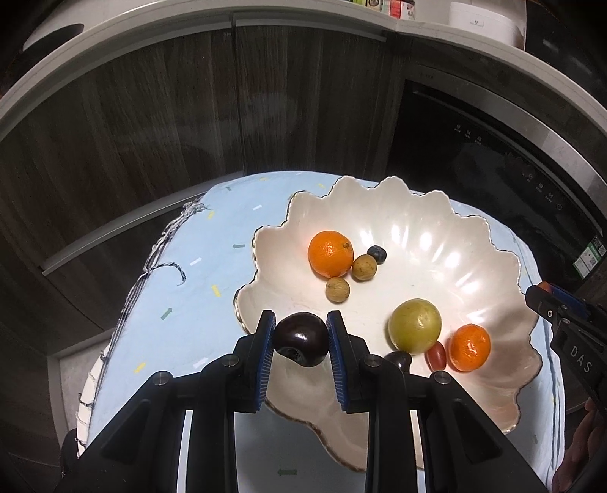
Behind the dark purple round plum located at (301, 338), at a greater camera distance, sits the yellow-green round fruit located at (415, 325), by 6 centimeters.
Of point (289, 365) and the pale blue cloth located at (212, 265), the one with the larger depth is the pale blue cloth located at (212, 265).
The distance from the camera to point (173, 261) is 24 centimeters.
